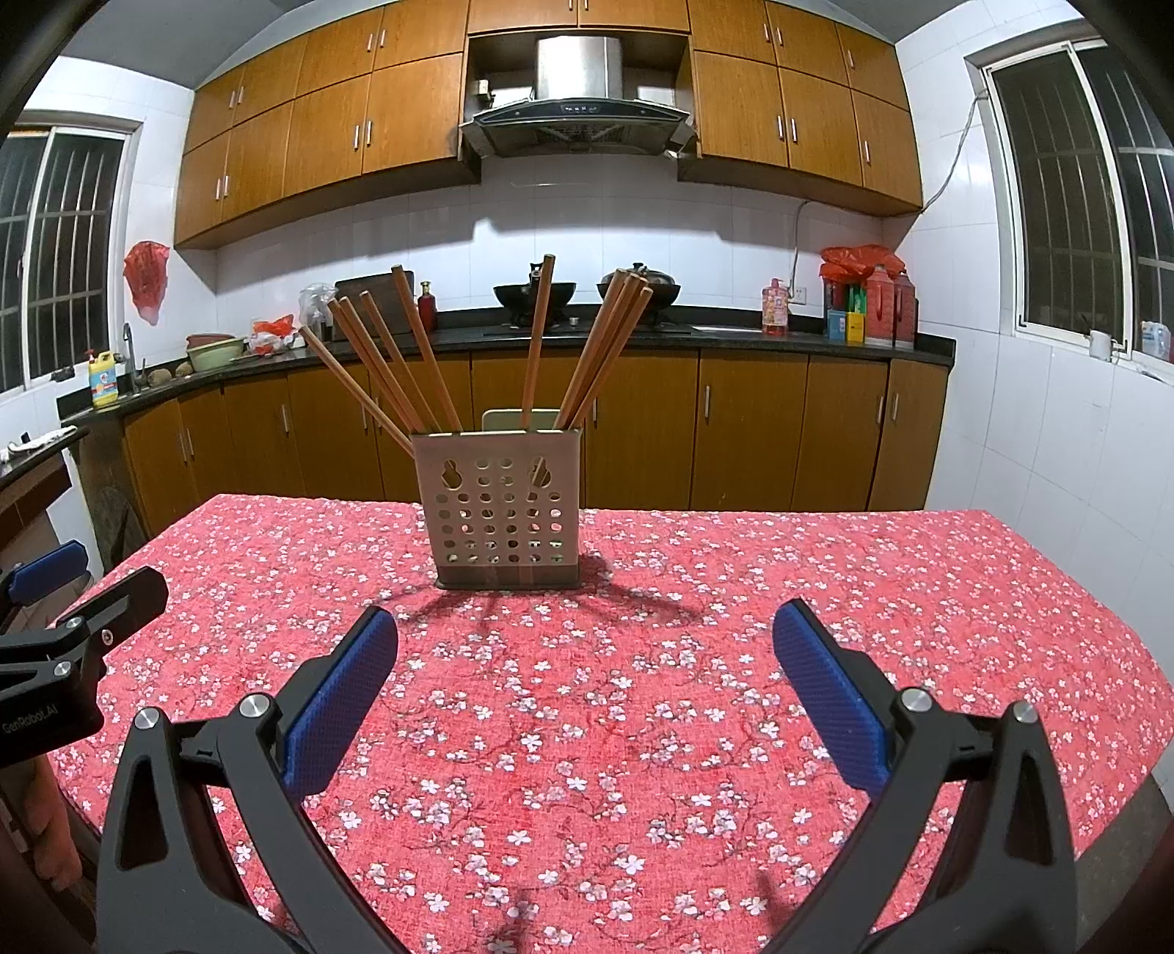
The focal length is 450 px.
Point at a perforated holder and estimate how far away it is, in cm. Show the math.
Location: (499, 494)
Opposite edges: (424, 509), (578, 509)
Size in pixels = 578 - 424 = 154 px
Real size ≈ 12.7 cm
Distance = focal length * real size / size in pixels = 450 * 12.7 / 154 = 37.1 cm
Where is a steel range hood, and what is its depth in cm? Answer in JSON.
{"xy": [580, 111], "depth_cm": 124.0}
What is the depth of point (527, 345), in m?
1.422
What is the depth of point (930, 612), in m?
0.317
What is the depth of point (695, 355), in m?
1.444
